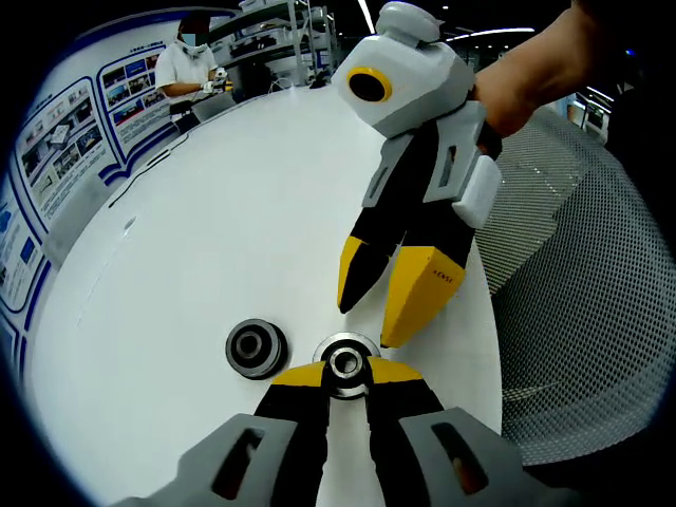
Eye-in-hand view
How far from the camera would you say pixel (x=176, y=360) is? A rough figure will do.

~14 cm.

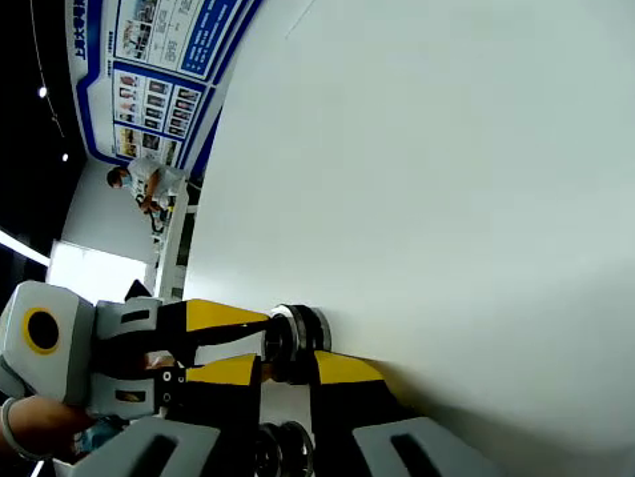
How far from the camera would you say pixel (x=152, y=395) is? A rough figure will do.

~11 cm.

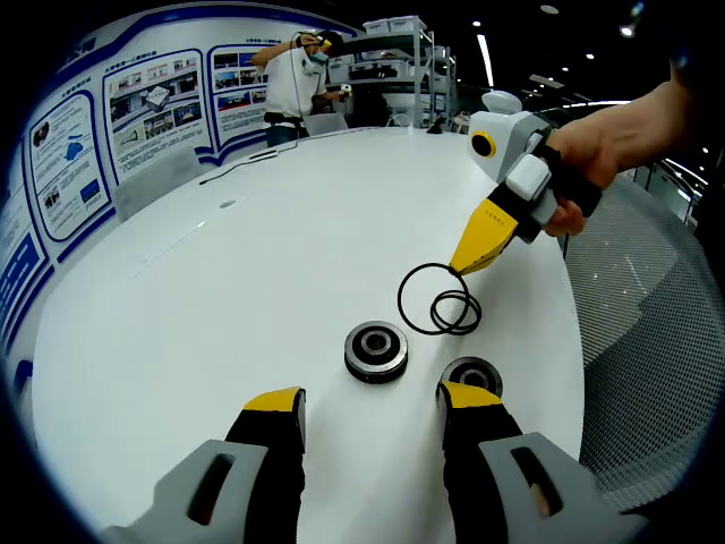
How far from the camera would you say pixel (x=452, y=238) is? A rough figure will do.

~28 cm.

